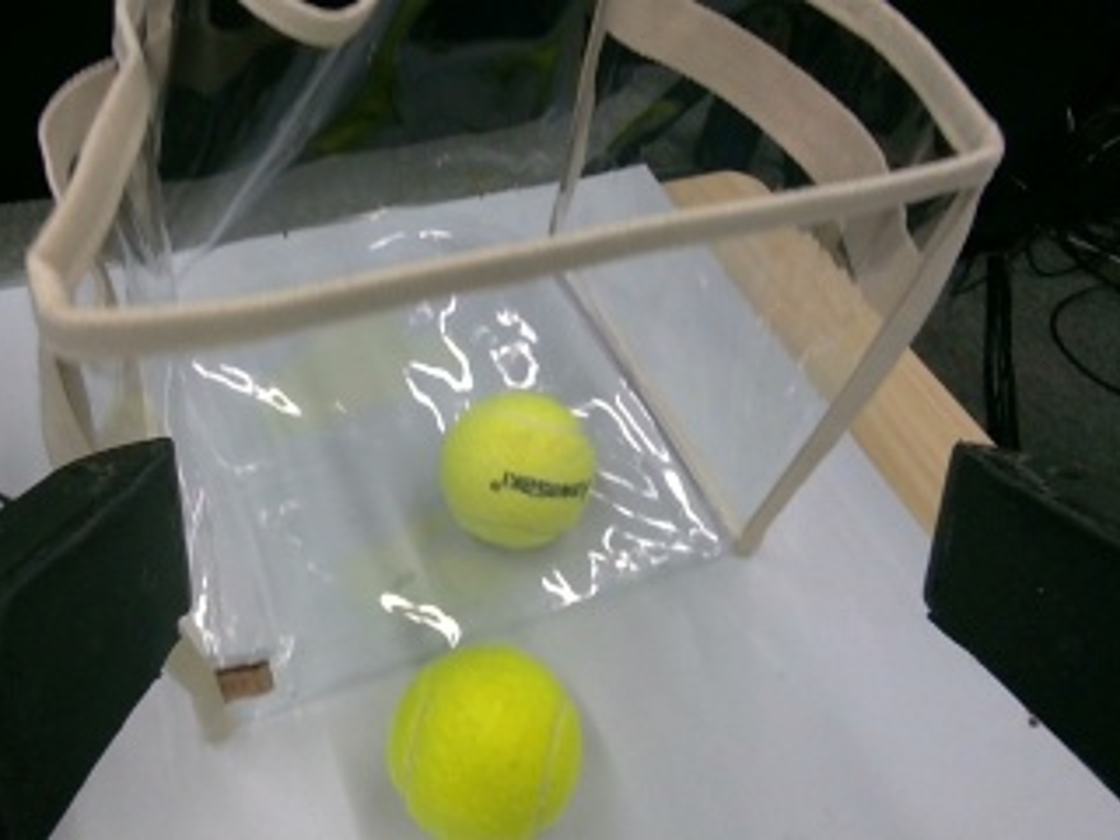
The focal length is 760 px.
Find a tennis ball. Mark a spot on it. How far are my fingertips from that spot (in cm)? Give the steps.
Where the fingertips would meet: at (548, 463), depth ≈ 11.2 cm
Tennis ball: at (488, 729), depth ≈ 23.9 cm
Ahead = object depth − fingertip depth = 23.9 − 11.2 = 12.7 cm
Right of the fingertips ≈ -0.9 cm
Down from the fingertips ≈ 9.1 cm
Distance = √(ahead² + right² + down²) = √(12.7² + (-0.9)² + 9.1²) = 15.6 cm
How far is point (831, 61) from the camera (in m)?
0.28
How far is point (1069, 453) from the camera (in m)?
1.24
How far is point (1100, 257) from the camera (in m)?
1.52
